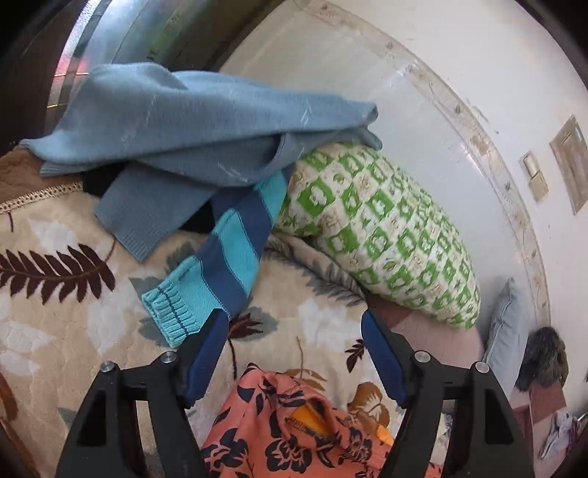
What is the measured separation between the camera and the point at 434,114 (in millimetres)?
495

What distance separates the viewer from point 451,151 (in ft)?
1.706

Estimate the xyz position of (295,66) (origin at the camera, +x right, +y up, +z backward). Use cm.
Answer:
(0.7, 65.7, -58.9)

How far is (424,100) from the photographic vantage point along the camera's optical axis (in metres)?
0.490

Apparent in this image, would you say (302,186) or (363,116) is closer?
(302,186)

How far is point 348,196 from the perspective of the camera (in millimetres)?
301

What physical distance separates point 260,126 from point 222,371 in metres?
0.245

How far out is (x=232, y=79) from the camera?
10.54 inches

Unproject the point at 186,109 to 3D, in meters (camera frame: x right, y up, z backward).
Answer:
(-0.098, 0.132, -0.158)

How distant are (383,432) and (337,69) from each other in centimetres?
92.9

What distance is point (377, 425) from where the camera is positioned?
0.819ft

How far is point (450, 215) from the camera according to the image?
0.595 m

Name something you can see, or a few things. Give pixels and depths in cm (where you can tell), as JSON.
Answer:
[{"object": "blue-and-turquoise striped knit", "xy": [228, 253], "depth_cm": 24.8}, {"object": "cream leaf-print blanket", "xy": [66, 316]}, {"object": "green-and-white patterned pillow", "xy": [382, 231], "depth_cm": 32.3}, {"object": "pale blue sweater", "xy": [191, 121], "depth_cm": 16.6}, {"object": "white wall", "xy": [459, 55]}]

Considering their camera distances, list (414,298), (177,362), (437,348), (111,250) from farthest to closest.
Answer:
1. (437,348)
2. (414,298)
3. (111,250)
4. (177,362)

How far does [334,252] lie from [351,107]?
0.239m

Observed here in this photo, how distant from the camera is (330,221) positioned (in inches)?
11.69

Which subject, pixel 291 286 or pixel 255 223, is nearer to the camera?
pixel 255 223

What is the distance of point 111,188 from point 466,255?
2.069 ft
